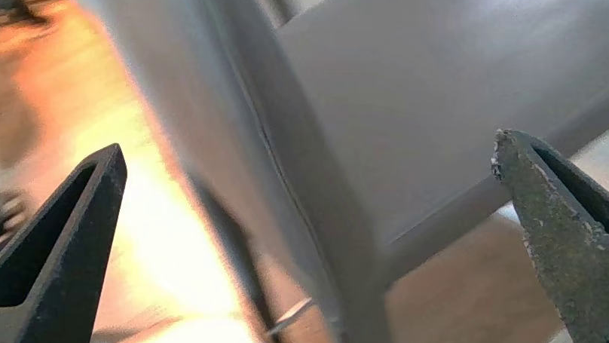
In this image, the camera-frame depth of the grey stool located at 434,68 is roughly 17.0 inches.
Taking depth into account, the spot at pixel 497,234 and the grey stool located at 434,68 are 24.9 inches apart.
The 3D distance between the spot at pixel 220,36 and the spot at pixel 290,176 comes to 3.0 inches.
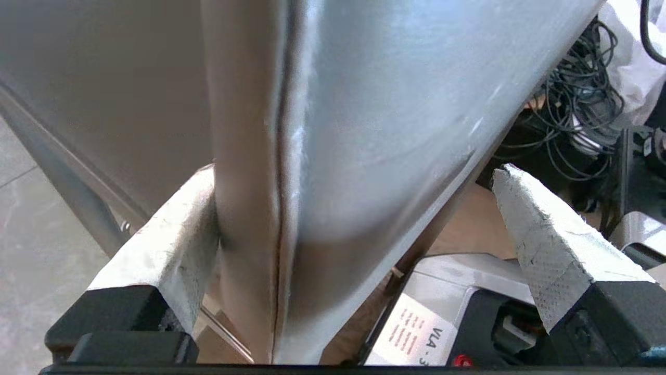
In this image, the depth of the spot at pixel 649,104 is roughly 31.9 inches.
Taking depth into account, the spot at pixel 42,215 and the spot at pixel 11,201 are 3.4 inches apart.
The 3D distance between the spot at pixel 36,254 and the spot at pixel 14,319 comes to 5.4 inches.
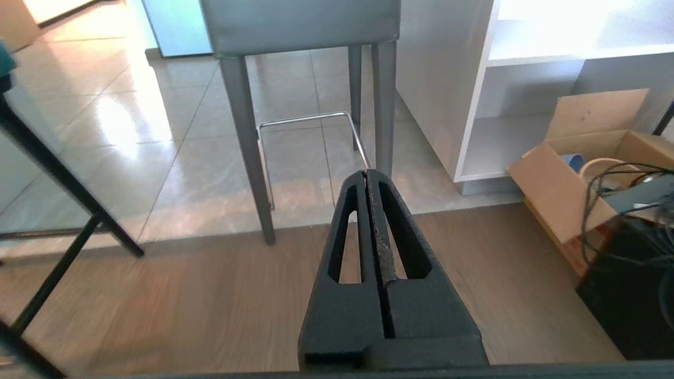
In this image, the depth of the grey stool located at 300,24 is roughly 25.0 inches.
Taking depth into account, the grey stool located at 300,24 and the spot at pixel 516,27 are 25.9 inches apart.
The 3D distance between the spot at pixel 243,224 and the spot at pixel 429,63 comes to 30.6 inches.
